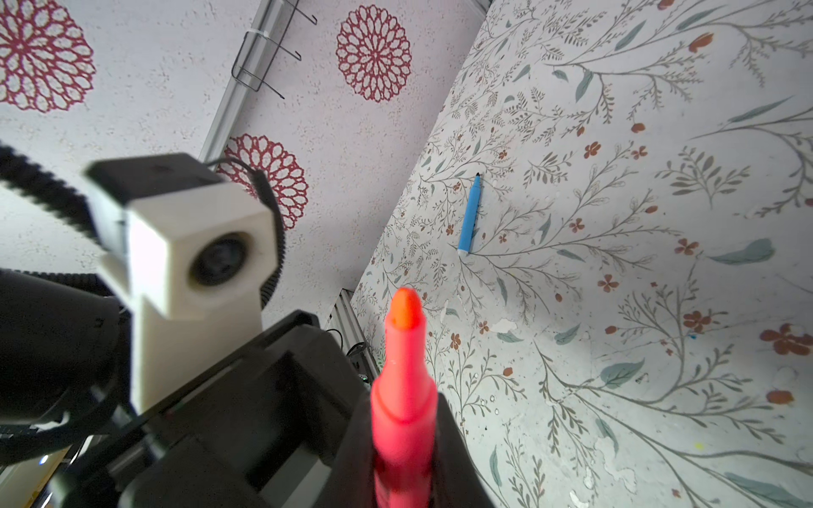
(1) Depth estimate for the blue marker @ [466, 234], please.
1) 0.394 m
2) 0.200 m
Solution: 1)
